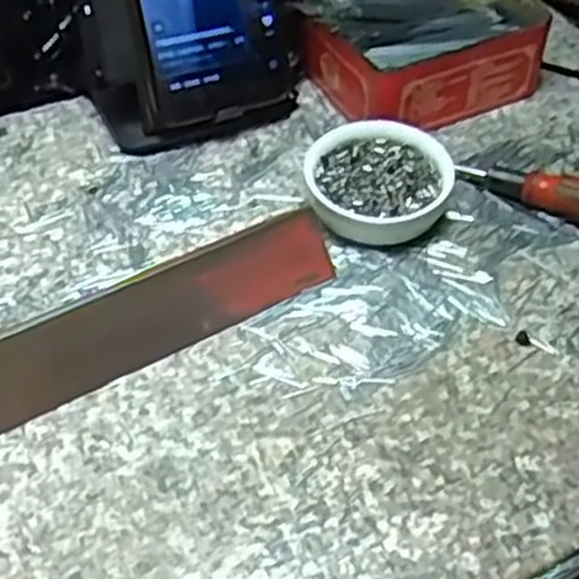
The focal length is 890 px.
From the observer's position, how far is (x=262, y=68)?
0.48 metres

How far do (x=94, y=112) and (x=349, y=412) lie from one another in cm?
24.6

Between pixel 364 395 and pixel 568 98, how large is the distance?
256mm

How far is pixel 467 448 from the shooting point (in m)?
0.36

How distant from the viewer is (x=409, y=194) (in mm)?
439

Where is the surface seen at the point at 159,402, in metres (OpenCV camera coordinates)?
(-0.054, 0.047, 0.377)

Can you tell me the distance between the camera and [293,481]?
35.1 cm

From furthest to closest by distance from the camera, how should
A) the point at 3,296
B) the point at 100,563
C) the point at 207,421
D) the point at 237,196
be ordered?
1. the point at 237,196
2. the point at 3,296
3. the point at 207,421
4. the point at 100,563

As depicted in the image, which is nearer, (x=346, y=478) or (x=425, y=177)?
(x=346, y=478)

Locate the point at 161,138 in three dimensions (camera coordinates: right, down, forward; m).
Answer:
(-0.069, -0.081, 0.484)

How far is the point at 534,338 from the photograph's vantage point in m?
0.40

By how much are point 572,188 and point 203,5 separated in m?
0.21

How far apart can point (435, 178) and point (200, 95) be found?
132 millimetres

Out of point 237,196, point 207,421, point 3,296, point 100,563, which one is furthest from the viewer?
point 237,196

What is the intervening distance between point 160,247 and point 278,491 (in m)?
0.15

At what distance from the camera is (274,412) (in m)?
0.37

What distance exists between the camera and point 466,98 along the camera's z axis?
50.3 centimetres

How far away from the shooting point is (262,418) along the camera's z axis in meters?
0.37

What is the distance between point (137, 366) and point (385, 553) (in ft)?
0.43

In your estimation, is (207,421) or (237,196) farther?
(237,196)

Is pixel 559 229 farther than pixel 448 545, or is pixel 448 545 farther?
pixel 559 229

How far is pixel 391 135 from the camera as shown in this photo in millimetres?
460

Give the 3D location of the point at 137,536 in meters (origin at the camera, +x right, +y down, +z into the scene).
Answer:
(-0.056, 0.091, 0.336)
